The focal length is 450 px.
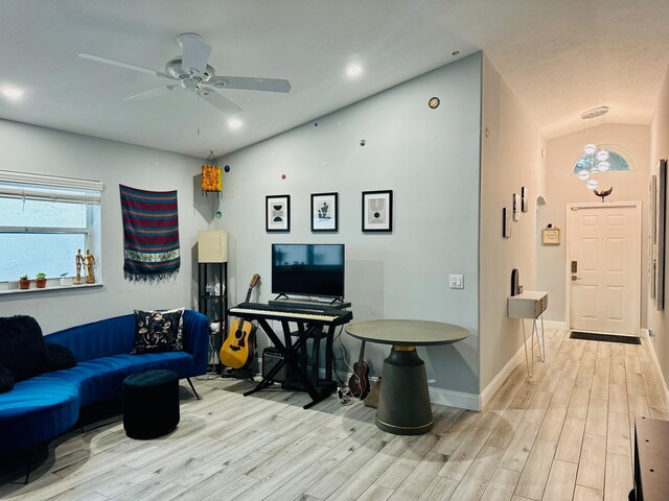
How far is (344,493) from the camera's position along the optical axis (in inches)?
95.8

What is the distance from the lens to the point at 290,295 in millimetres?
4508

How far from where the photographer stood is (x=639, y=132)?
641cm

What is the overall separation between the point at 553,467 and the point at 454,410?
99 cm

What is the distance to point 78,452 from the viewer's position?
2.93 m

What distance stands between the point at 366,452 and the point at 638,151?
6086 mm

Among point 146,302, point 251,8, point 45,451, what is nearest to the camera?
point 251,8

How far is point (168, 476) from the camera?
8.57 feet

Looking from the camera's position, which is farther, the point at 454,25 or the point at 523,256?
the point at 523,256

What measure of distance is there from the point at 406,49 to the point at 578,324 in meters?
5.58

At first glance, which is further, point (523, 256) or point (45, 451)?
point (523, 256)

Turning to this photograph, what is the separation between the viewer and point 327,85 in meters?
3.70

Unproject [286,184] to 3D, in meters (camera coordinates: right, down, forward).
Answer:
(-0.50, -0.70, 4.70)

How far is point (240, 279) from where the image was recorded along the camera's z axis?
503 centimetres

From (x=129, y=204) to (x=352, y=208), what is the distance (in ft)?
7.24

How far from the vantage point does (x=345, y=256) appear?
170 inches

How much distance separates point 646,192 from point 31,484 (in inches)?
299

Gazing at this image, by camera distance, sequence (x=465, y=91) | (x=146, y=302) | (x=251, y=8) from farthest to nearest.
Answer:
(x=146, y=302) → (x=465, y=91) → (x=251, y=8)

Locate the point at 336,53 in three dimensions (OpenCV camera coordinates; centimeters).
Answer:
(1, -140, 317)

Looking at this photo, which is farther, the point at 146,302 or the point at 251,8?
the point at 146,302

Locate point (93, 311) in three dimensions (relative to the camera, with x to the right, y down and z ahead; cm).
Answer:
(-223, 57, 413)

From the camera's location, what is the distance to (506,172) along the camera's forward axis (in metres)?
4.48

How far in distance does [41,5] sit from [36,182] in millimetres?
1916
